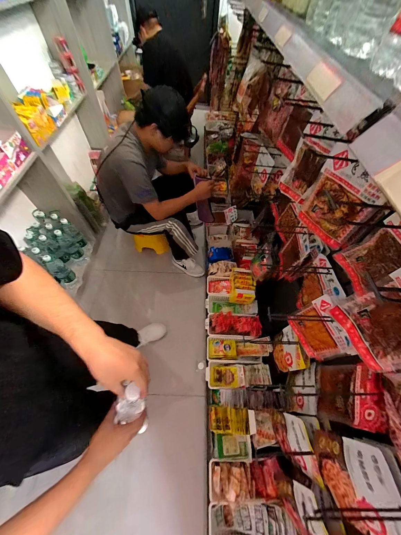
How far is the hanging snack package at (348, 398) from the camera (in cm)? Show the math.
Endpoints: (360, 362), (360, 430)
Physical span ≈ 19.3 cm
Apparent span = 430 - 362 = 68 px
Focal length ≈ 190 px
Distance = focal length × physical span / apparent span = 190 × 19.3 / 68 = 53.9 cm
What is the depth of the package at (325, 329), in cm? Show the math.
Endpoints: (320, 297), (342, 356)
Physical span ≈ 21.3 cm
Apparent span = √((342 - 320)² + (356 - 297)²) = 63 px
Distance = focal length × physical span / apparent span = 190 × 21.3 / 63 = 64.2 cm
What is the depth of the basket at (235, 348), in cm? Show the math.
Endpoints: (206, 348), (272, 350)
Physical span ≈ 35.9 cm
Apparent span = √((272 - 206)² + (350 - 348)²) = 66 px
Distance = focal length × physical span / apparent span = 190 × 35.9 / 66 = 103.3 cm
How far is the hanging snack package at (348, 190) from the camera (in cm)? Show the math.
Endpoints: (307, 228), (367, 172)
Physical span ≈ 21.9 cm
Apparent span = √((367 - 307)² + (228 - 172)²) = 82 px
Distance = focal length × physical span / apparent span = 190 × 21.9 / 82 = 50.7 cm
